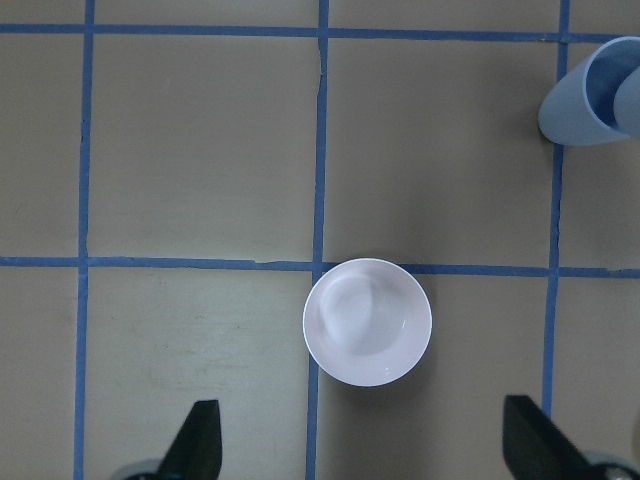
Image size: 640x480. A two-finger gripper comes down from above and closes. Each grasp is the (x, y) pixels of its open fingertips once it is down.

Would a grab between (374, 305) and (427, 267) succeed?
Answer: Yes

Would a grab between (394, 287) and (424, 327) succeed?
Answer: No

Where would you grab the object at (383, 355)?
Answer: [[385, 307], [429, 287]]

